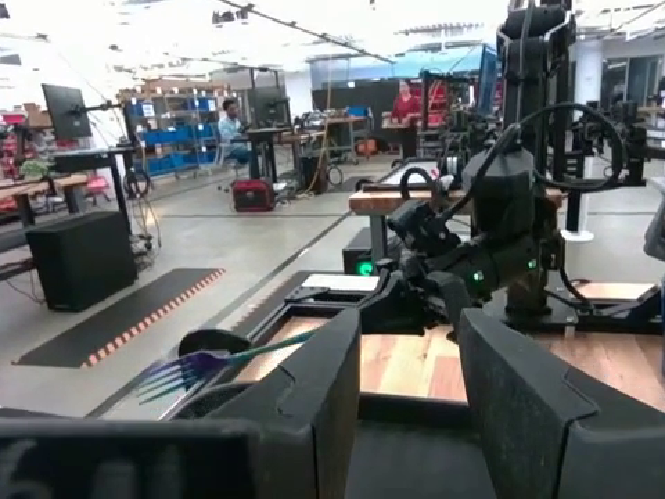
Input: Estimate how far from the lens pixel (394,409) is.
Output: 463 mm
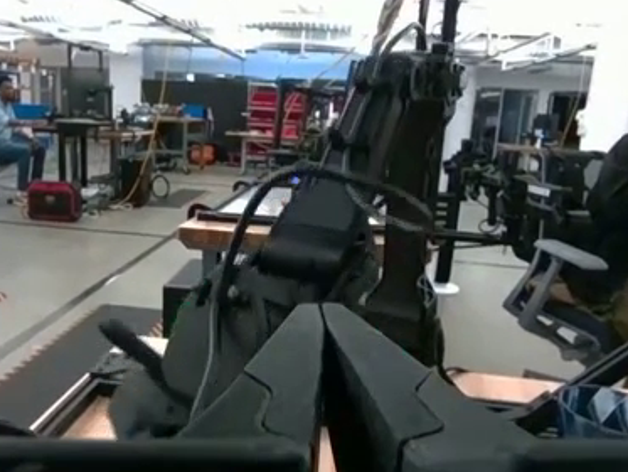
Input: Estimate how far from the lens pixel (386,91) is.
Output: 455 mm
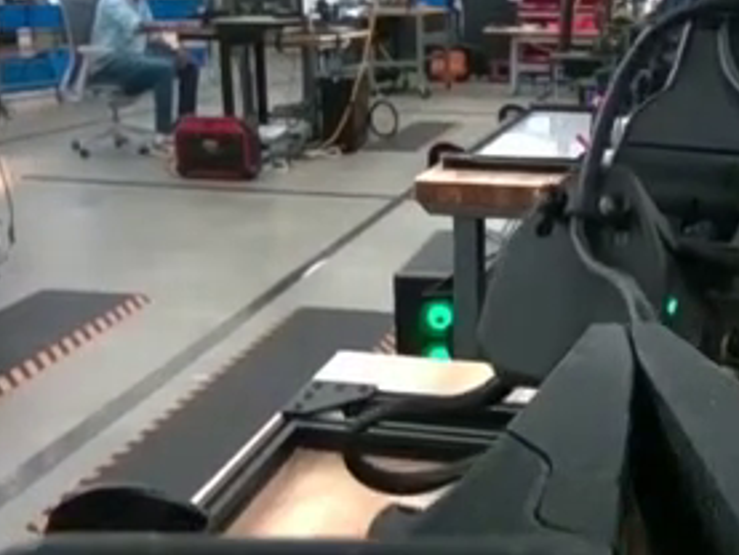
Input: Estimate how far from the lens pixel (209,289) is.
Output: 3670 mm
